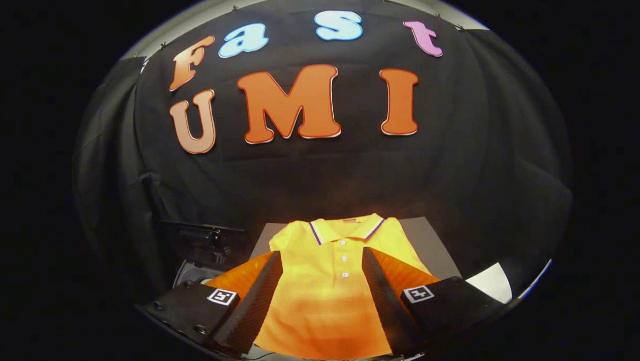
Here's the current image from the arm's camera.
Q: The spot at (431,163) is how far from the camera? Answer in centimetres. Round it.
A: Approx. 65 cm.
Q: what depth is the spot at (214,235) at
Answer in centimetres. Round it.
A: Approx. 40 cm.
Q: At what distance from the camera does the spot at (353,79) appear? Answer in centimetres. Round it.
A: Approx. 52 cm.
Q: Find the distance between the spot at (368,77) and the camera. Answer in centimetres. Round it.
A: Approx. 51 cm.
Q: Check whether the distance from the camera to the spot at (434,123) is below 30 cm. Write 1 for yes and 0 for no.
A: 0
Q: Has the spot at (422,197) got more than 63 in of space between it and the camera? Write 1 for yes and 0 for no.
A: 0
